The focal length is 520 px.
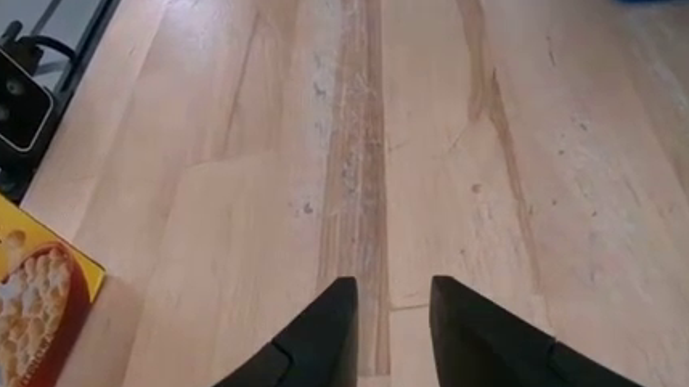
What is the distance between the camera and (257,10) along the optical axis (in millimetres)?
302

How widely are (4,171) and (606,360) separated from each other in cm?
28.5

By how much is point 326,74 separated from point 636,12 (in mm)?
133

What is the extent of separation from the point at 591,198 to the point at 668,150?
0.101 ft

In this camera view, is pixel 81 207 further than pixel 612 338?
Yes

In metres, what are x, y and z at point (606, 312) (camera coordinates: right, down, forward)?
(0.074, 0.033, 0.145)

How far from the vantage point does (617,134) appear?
0.180 meters

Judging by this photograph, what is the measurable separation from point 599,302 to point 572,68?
10.0 cm

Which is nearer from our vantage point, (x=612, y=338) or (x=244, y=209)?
(x=612, y=338)

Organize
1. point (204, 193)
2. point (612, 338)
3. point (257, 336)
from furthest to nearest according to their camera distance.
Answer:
point (204, 193) > point (257, 336) > point (612, 338)

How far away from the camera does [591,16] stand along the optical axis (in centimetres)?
21.9

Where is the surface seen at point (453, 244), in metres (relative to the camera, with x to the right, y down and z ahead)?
(0.036, 0.017, 0.172)

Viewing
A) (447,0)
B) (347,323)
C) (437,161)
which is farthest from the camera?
(447,0)

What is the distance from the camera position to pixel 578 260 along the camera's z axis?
0.156 m

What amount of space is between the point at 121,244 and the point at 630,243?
0.190 meters

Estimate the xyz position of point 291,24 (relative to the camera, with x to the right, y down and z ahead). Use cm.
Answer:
(-2.9, -9.0, 28.2)

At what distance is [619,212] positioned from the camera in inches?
6.38

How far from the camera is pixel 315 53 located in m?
0.260

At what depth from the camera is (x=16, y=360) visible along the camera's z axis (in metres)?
0.168

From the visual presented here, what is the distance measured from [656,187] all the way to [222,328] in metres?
0.149

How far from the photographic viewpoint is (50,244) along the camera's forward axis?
182 millimetres

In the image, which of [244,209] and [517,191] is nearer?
[517,191]

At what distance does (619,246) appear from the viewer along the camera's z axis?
15.5 cm
